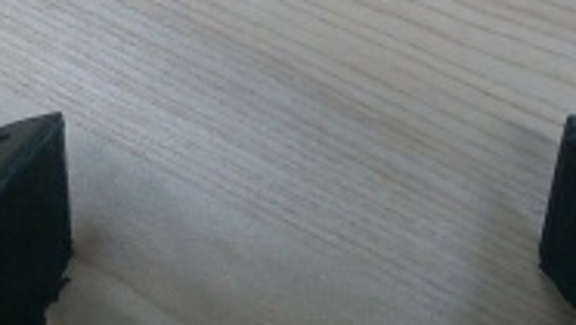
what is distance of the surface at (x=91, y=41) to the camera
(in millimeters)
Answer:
120 millimeters.
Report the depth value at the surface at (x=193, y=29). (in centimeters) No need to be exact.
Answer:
12 centimeters.
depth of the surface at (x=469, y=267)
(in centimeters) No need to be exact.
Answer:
11 centimeters.
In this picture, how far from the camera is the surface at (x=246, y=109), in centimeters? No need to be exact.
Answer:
12 centimeters.
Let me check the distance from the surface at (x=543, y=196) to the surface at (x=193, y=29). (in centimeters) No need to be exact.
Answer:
7 centimeters.
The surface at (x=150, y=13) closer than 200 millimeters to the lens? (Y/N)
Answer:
Y.
